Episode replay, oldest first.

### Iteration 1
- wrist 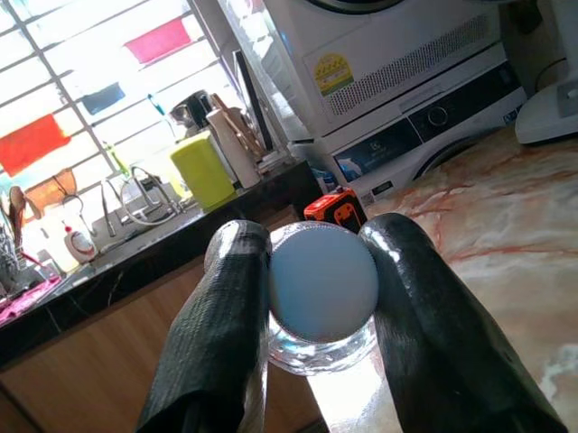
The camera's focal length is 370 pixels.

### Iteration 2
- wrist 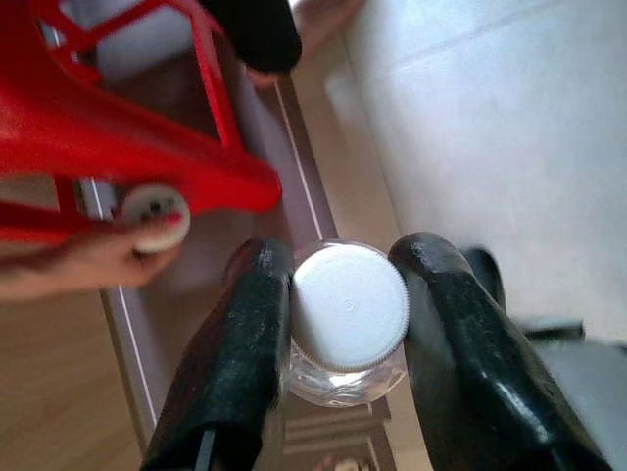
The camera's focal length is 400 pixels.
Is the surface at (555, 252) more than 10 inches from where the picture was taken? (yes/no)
Yes.

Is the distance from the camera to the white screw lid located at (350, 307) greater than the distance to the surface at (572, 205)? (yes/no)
No.

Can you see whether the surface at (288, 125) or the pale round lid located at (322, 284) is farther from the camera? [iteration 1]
surface at (288, 125)

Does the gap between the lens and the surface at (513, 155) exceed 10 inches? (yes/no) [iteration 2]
Yes.

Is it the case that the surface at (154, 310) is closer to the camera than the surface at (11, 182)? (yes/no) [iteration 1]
Yes.

